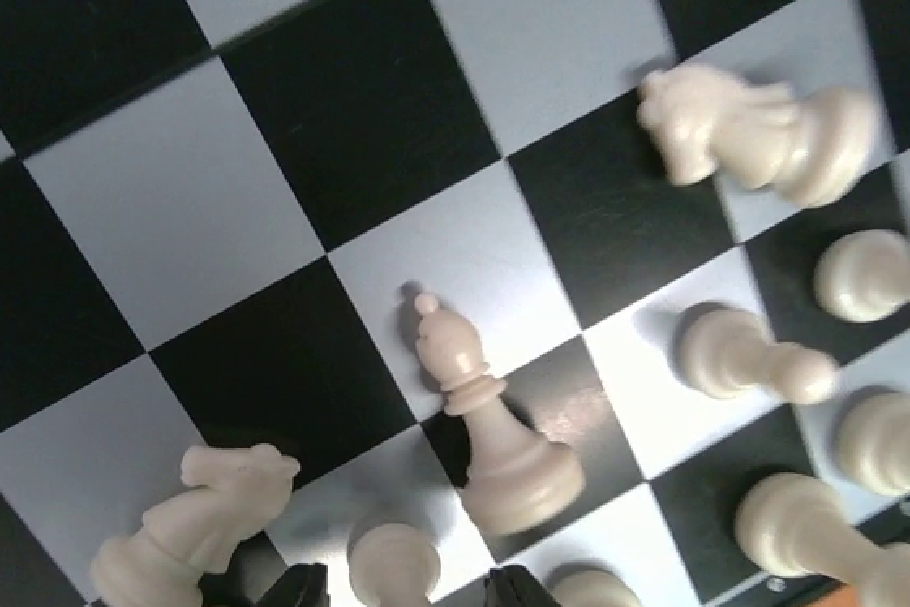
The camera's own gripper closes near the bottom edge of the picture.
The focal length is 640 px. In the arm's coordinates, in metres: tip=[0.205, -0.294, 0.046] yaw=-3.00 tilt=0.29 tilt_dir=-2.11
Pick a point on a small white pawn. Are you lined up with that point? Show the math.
Small white pawn: pixel (393, 562)
Spot straight below the gripper: (409, 605)
Error right in the picture: about -0.001 m
Error up in the picture: about 0.002 m
Picture right, in the arm's axes = (cos(yaw), sin(yaw)) = (cos(-3.00), sin(-3.00)) = (-0.990, -0.141)
Picture up, in the arm's axes = (-sin(yaw), cos(yaw)) = (0.141, -0.990)
Move = error right * picture right + error up * picture up = -0.001 * (-0.990, -0.141) + 0.002 * (0.141, -0.990) = (0.001, -0.002) m
Target = tip + move = (0.205, -0.294) + (0.001, -0.002) = (0.206, -0.296) m
Distance to move = sqrt(0.001^2 + (-0.002)^2) = 0.002 m
Lined up (within 0.02 m)? 0.002 < 0.02, so yes
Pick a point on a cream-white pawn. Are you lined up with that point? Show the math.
Cream-white pawn: pixel (868, 275)
Spot straight below the gripper: (409, 605)
Error right in the picture: about 0.079 m
Error up in the picture: about 0.047 m
Picture right, in the arm's axes = (cos(yaw), sin(yaw)) = (cos(-3.00), sin(-3.00)) = (-0.990, -0.141)
Picture up, in the arm's axes = (-sin(yaw), cos(yaw)) = (0.141, -0.990)
Move = error right * picture right + error up * picture up = 0.079 * (-0.990, -0.141) + 0.047 * (0.141, -0.990) = (-0.072, -0.058) m
Target = tip + move = (0.205, -0.294) + (-0.072, -0.058) = (0.133, -0.352) m
Distance to move = sqrt((-0.072)^2 + (-0.058)^2) = 0.092 m
Lined up (within 0.02 m)? 0.092 >= 0.02, so no
